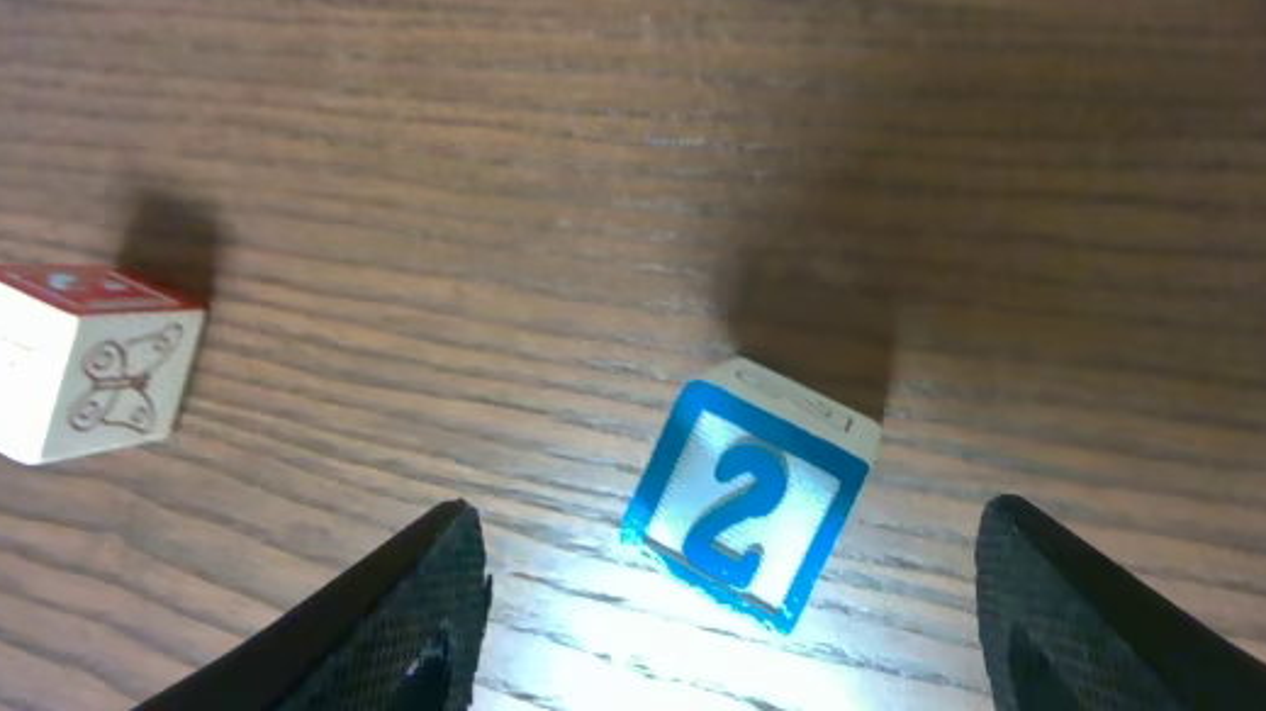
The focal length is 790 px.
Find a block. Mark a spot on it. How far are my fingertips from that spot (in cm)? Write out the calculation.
Where the fingertips would meet: pixel (718, 559), depth ≈ 9.5 cm
Block: pixel (71, 334), depth ≈ 14.4 cm
Forward = object depth - fingertip depth = 14.4 - 9.5 = 4.9 cm
Right of the fingertips ≈ -12.0 cm
Down from the fingertips ≈ -2.3 cm
Straight-line distance = sqrt(forward^2 + right^2 + down^2) = sqrt(4.9^2 + (-12.0)^2 + (-2.3)^2) = 13.2 cm
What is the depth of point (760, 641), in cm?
14.3
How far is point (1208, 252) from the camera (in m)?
0.126
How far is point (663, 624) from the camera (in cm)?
14.7
